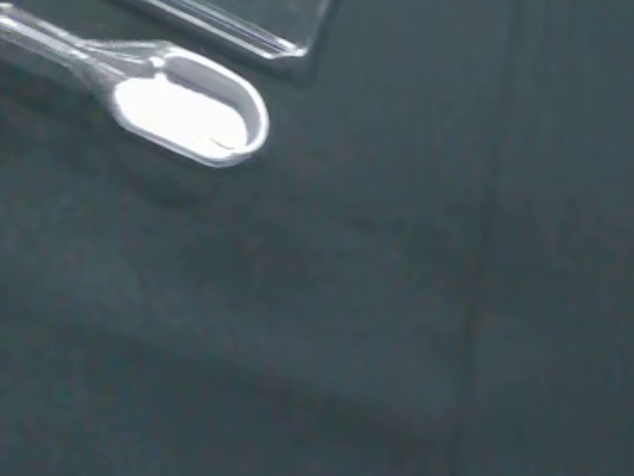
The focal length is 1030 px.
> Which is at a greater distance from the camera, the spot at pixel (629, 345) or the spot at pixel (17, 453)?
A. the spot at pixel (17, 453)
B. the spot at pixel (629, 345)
B
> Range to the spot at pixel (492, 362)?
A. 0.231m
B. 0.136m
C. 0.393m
C
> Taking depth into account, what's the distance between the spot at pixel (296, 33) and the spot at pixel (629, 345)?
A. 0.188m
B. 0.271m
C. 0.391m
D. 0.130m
A
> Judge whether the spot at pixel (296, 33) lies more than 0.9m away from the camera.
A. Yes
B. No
B
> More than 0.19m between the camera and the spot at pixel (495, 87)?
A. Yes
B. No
A
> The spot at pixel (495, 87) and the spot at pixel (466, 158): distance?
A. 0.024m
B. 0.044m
B
